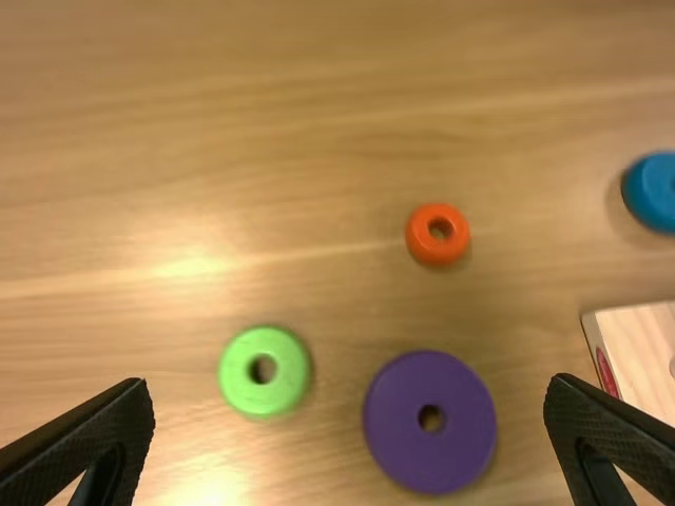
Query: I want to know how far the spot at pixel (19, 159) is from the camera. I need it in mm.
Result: 281
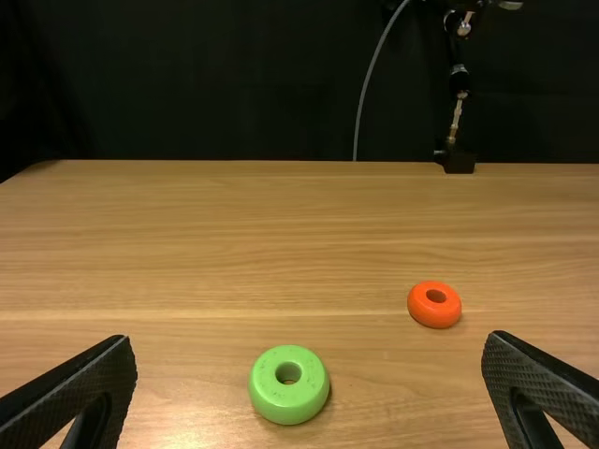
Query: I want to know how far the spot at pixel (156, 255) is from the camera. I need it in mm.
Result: 375
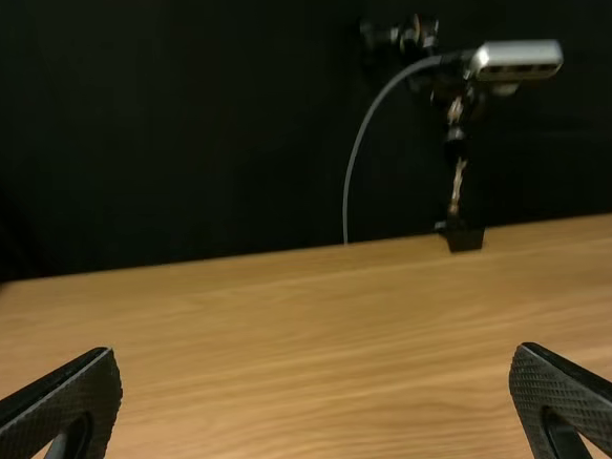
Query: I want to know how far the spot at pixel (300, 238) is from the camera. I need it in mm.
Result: 711
